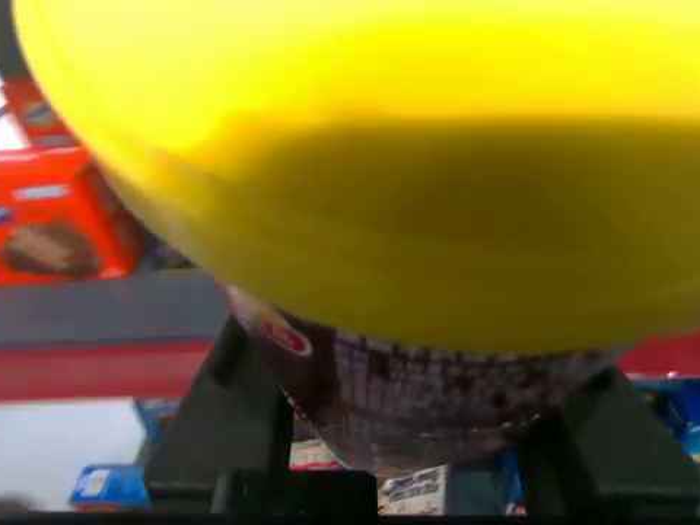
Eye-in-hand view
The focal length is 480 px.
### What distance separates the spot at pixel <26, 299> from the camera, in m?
Roughly 0.366 meters.

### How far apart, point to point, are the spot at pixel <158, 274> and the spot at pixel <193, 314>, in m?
Roughly 0.060 meters.

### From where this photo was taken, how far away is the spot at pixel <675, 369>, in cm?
Roughly 32.2 centimeters.

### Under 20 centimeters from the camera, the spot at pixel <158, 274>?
Nope.

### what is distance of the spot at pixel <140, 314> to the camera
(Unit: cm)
Roughly 34.9 centimeters.

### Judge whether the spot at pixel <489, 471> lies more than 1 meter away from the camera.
Nope.

